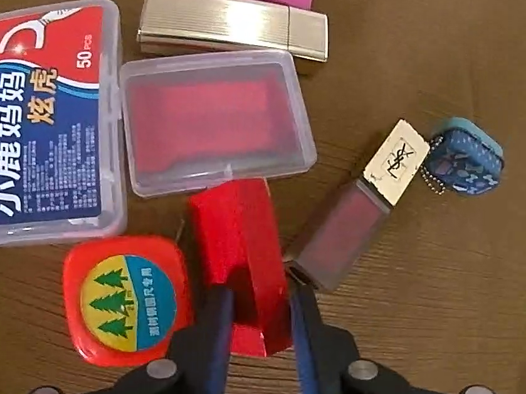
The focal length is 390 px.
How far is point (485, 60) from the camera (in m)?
0.234
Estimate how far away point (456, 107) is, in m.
0.214
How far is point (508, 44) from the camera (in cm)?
24.9
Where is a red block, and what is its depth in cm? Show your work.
Position in the image: (242, 261)
Opposite edges: (224, 184), (257, 357)
Apparent size = √((257 − 224)² + (357 − 184)²) = 176 px
Actual size ≈ 5.9 cm
Distance = focal length × actual size ÷ apparent size = 390 × 5.9 ÷ 176 = 13.1 cm
